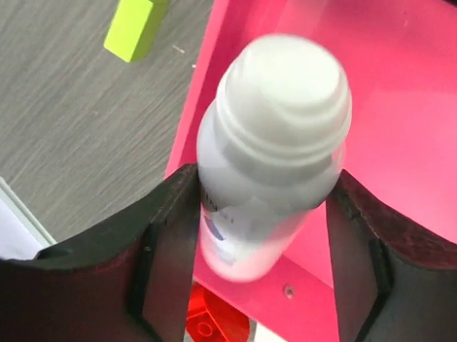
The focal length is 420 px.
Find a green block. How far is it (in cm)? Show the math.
Position in the image: (143, 6)
Endpoints: (114, 15), (155, 33)
Apparent span = sqrt((155 - 114)^2 + (33 - 15)^2) = 45 px
True span: about 3.1 cm
Depth = focal length * true span / apparent span = 420 * 3.1 / 45 = 28.9 cm
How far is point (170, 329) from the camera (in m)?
0.097
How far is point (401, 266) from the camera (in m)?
0.060
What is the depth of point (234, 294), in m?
0.224
